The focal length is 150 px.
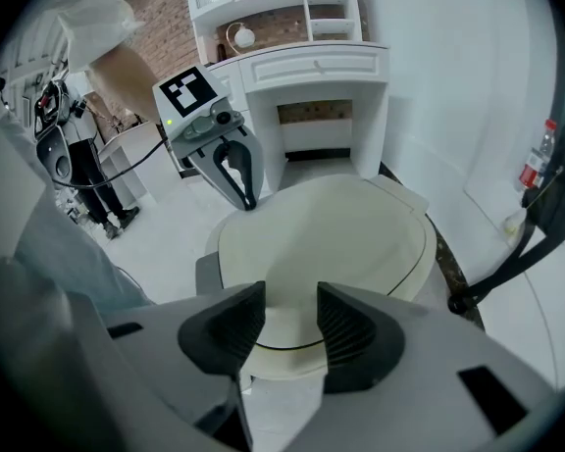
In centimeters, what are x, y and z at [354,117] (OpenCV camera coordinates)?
(53.8, -81.7, 86.6)

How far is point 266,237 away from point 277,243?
0.014 m

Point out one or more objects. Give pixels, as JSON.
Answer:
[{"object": "brick wall", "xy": [156, 11]}]

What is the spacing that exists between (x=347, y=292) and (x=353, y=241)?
0.068 meters

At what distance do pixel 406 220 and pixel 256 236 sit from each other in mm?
177

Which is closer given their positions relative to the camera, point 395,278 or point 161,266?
point 395,278

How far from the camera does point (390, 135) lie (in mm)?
682

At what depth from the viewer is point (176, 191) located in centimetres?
135.1

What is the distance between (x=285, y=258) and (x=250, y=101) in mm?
720

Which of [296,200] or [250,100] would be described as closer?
[296,200]

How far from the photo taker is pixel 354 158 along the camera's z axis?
41.01 inches

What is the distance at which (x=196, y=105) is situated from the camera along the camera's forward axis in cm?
13.0

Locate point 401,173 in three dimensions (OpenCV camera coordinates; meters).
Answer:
(0.669, -0.287, 0.649)

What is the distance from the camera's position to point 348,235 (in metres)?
0.148

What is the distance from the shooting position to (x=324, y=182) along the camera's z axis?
0.704 feet

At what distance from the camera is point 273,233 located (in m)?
0.164

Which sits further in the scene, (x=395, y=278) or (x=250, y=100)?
(x=250, y=100)

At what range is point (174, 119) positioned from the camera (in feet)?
0.406
